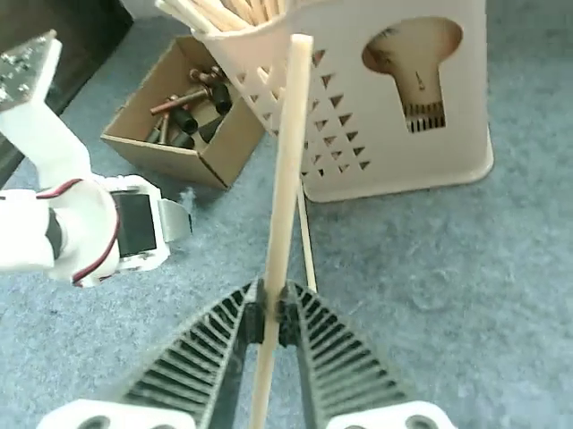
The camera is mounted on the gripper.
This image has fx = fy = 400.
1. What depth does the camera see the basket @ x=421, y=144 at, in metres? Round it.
0.26 metres.
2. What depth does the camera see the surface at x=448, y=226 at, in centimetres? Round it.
27 centimetres.
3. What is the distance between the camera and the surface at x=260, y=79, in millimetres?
229 millimetres.
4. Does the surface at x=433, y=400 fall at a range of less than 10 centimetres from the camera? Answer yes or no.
No.
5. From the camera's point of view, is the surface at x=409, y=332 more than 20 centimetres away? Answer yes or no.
Yes.
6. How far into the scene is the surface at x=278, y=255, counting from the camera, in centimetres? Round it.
12 centimetres.
